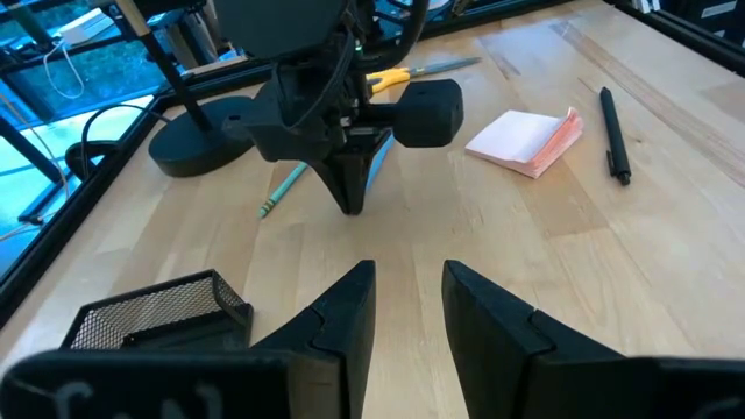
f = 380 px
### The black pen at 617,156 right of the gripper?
yes

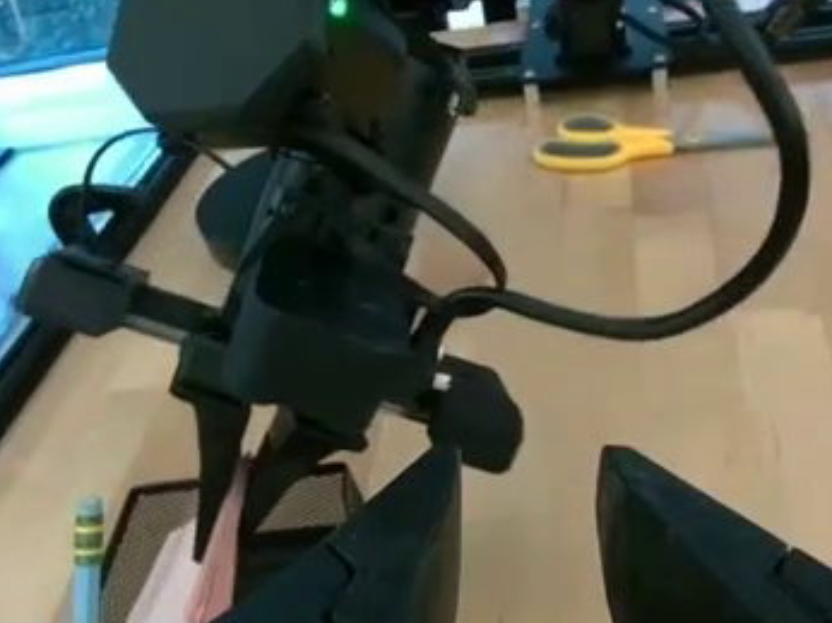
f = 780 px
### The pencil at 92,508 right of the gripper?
no

